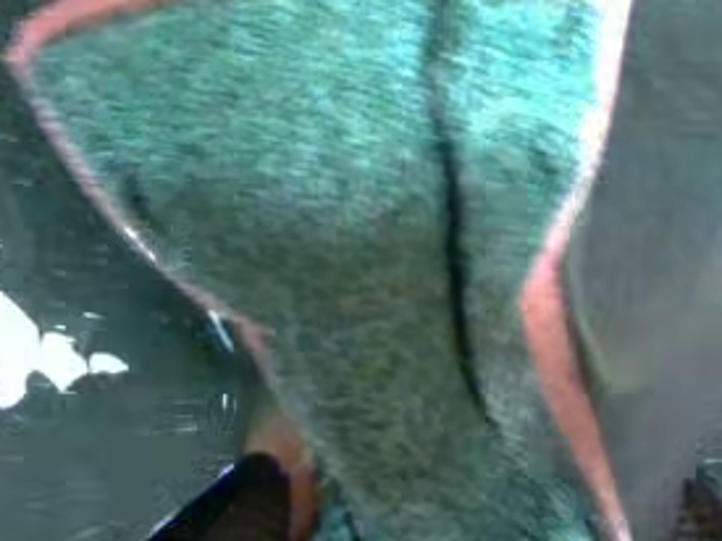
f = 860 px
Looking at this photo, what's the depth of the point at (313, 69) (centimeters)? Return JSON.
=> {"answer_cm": 7.3}
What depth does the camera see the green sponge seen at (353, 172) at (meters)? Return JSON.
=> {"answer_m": 0.077}
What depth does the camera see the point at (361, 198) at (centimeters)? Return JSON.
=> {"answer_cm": 7.8}
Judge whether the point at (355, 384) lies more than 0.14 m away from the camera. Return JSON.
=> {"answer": false}
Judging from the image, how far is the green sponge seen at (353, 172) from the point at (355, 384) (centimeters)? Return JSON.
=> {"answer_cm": 2.3}
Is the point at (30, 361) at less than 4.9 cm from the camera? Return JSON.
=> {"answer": false}
